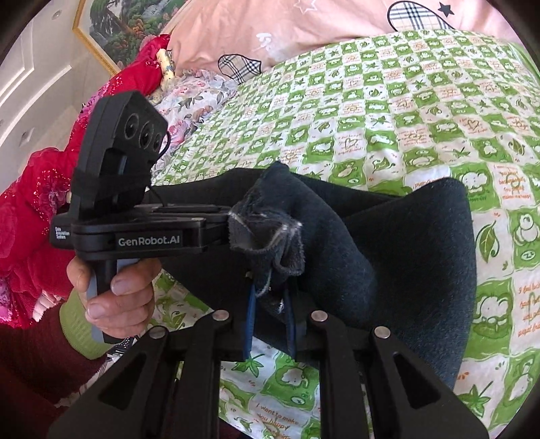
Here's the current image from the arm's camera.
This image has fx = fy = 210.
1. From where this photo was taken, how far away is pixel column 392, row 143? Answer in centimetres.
approx. 18.3 centimetres
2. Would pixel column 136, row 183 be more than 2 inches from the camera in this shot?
yes
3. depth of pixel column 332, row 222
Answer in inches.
approx. 4.5 inches
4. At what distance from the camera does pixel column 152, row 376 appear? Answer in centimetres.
approx. 4.4 centimetres
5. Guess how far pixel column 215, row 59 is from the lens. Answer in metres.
approx. 0.526 metres
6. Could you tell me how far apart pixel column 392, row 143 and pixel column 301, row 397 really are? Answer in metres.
approx. 0.246 metres
